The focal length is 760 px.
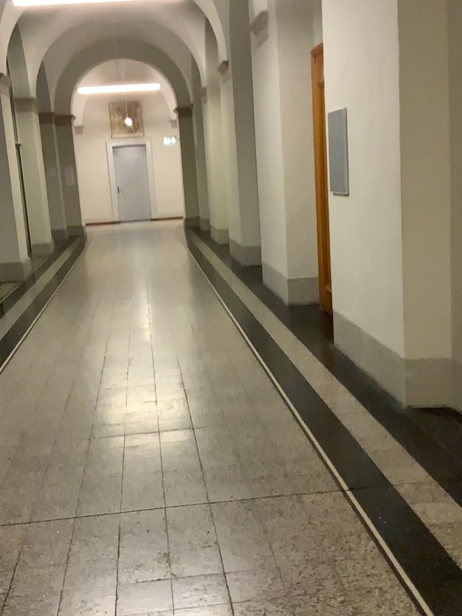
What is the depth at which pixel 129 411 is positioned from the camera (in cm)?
474

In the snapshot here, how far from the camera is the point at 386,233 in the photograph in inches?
186

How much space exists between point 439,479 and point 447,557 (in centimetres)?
70

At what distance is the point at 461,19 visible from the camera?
397cm

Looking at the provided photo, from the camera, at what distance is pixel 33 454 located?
4095 millimetres

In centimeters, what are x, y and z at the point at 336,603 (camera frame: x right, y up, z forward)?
(36, -100, 259)

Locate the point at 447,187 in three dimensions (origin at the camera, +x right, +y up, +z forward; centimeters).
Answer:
(121, 68, 430)

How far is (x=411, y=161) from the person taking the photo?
14.1ft

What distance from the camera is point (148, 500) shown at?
11.4ft

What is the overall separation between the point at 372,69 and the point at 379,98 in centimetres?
19

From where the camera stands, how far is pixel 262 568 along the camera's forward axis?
284cm

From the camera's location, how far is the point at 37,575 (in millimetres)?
2853

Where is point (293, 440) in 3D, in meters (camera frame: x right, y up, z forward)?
(0.34, -0.71, 4.12)

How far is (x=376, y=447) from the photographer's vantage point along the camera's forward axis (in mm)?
3958

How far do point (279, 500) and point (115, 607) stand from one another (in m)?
1.00
